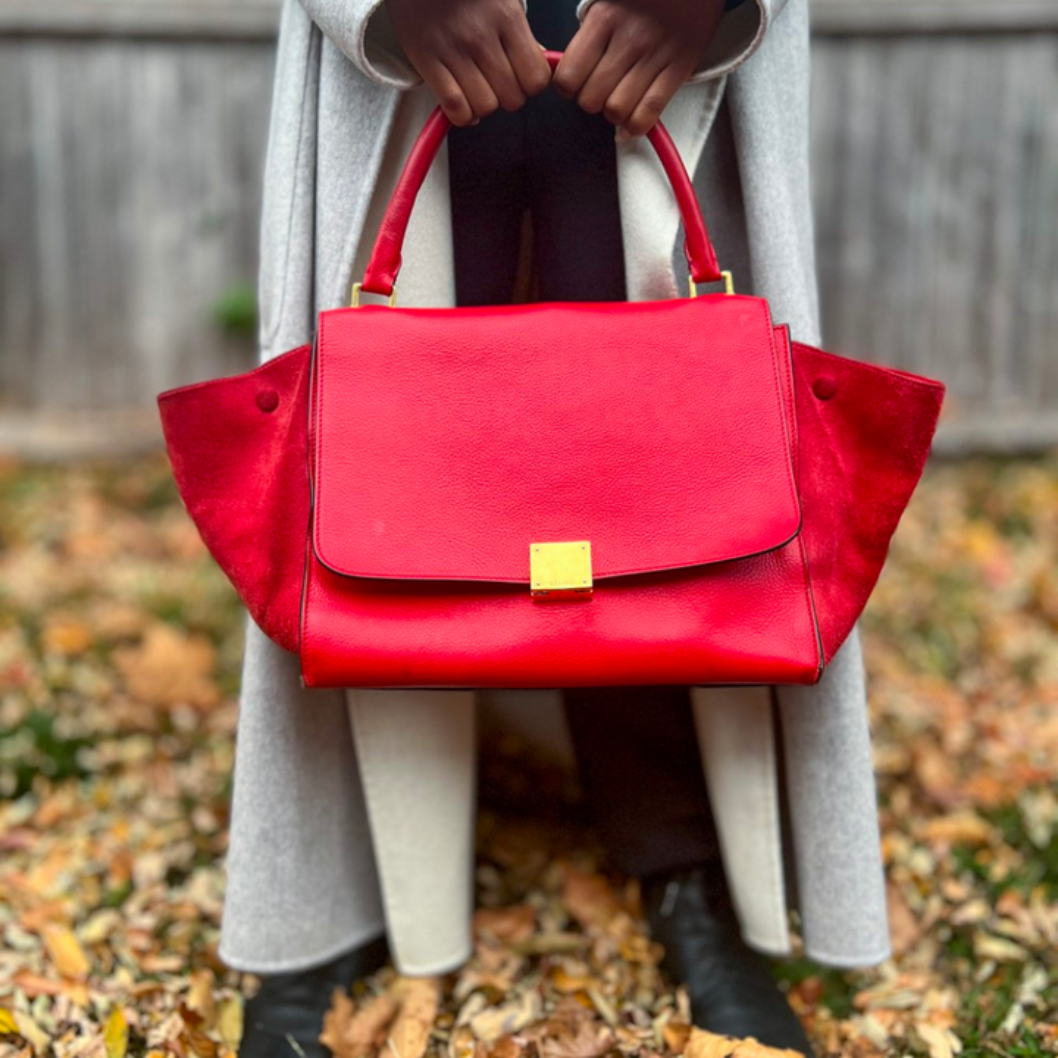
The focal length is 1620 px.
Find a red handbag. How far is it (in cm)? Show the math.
Pixel: (553, 487)
Endpoints: (177, 481), (917, 481)
Apparent span = 917 - 177 = 740 px
True span ≈ 43.7 cm
Depth = focal length * true span / apparent span = 1620 * 43.7 / 740 = 95.7 cm
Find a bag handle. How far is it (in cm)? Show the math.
Pixel: (429, 152)
Endpoints: (385, 213), (700, 207)
Apparent span = sqrt((700 - 385)^2 + (213 - 207)^2) = 315 px
True span ≈ 19.3 cm
Depth = focal length * true span / apparent span = 1620 * 19.3 / 315 = 99.3 cm
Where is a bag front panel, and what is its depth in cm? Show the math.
Pixel: (566, 631)
Endpoints: (301, 635), (813, 622)
Apparent span = sqrt((813 - 301)^2 + (635 - 622)^2) = 512 px
True span ≈ 30.1 cm
Depth = focal length * true span / apparent span = 1620 * 30.1 / 512 = 95.2 cm
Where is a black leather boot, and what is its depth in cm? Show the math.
Pixel: (717, 960)
Endpoints: (659, 876), (804, 1054)
Apparent span = sqrt((804 - 659)^2 + (1054 - 876)^2) = 230 px
True span ≈ 16.4 cm
Depth = focal length * true span / apparent span = 1620 * 16.4 / 230 = 115.5 cm
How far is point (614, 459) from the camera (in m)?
0.949
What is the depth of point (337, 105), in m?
1.020
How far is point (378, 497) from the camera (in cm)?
94.8
